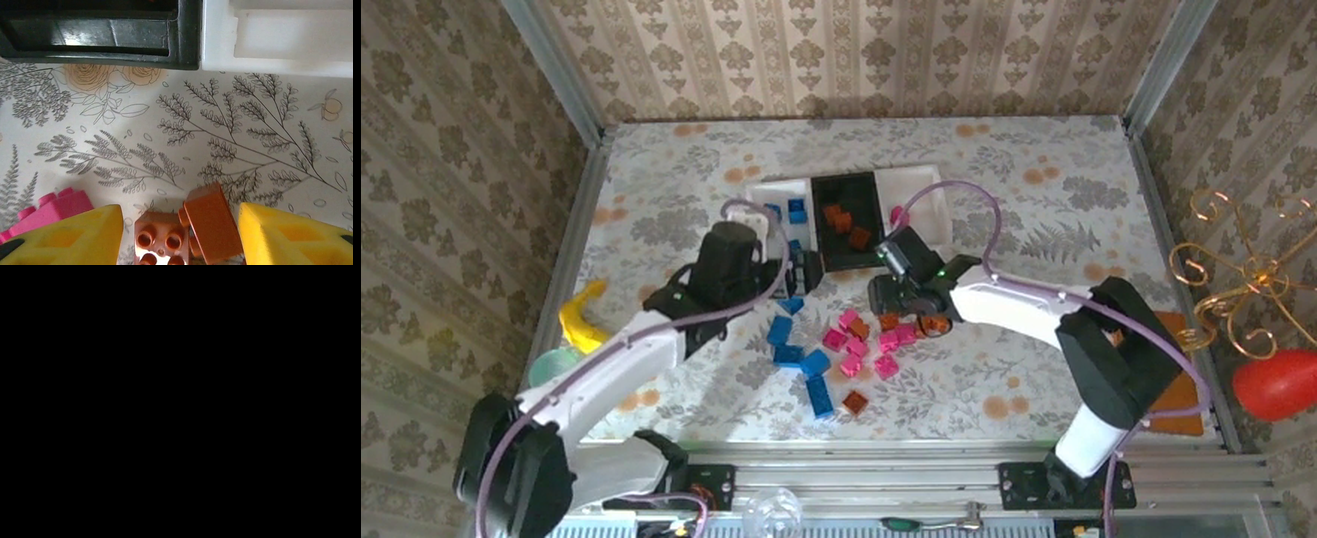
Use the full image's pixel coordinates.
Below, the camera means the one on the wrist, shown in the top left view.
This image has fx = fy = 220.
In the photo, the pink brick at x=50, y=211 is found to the left of the gripper.
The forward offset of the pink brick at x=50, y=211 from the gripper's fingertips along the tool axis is 0.019m.
